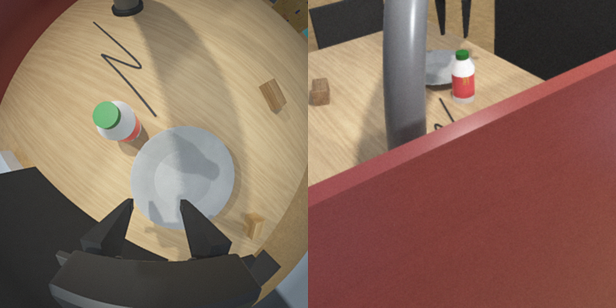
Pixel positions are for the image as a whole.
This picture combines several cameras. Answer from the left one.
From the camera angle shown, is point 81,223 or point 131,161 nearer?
point 131,161

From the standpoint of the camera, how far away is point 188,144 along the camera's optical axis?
25.1cm

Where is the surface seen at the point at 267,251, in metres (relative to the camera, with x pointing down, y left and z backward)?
(1.507, -1.730, -1.241)

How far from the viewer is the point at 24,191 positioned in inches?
18.04

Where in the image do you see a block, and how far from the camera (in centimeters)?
[253, 226], 22.6 centimeters

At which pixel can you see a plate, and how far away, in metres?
(181, 175), 0.259 metres

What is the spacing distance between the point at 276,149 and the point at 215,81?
23.0cm

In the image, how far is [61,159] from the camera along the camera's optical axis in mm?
265

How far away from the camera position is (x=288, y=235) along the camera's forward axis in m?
1.22

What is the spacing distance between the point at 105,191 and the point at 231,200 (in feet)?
0.89

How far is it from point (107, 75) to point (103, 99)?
55 mm

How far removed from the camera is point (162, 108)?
0.838ft

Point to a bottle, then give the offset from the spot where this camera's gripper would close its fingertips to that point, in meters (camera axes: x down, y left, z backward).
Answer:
(112, 117), offset (-0.096, 0.047, 0.014)

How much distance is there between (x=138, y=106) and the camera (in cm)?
25.6

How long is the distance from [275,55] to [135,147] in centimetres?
50.9

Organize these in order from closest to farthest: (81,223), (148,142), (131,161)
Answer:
(148,142) → (131,161) → (81,223)

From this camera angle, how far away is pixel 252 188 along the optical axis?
0.26 metres

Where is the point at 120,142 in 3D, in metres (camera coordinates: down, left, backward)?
(-0.021, 0.064, -0.261)

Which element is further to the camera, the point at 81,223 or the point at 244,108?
the point at 81,223

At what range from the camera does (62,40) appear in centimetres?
24.5
